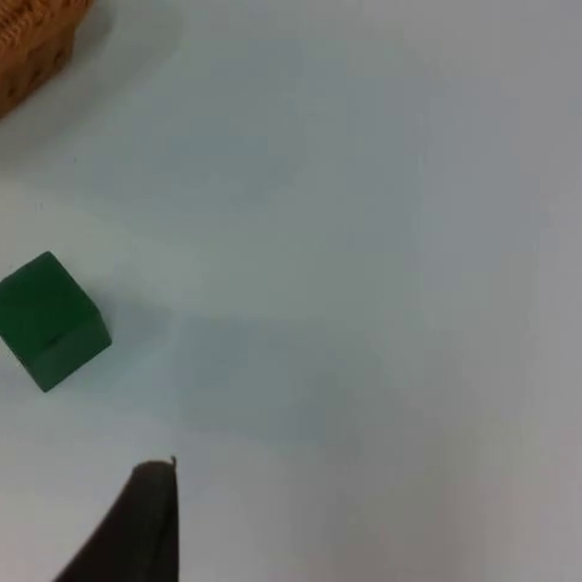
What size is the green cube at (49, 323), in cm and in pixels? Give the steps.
Physical span ~ 6.4 cm
Opposite edges: (13, 274), (81, 365)
Apparent span = sqrt((81 - 13)**2 + (365 - 274)**2) = 114 px
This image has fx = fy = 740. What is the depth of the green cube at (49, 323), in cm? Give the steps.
Depth = focal length * physical span / apparent span = 740 * 6.4 / 114 = 41.5 cm
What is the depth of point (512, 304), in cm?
43.9
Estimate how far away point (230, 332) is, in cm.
43.5
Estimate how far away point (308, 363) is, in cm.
42.6
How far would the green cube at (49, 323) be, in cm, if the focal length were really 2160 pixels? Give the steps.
Depth = focal length * physical span / apparent span = 2160 * 6.4 / 114 = 121.3 cm
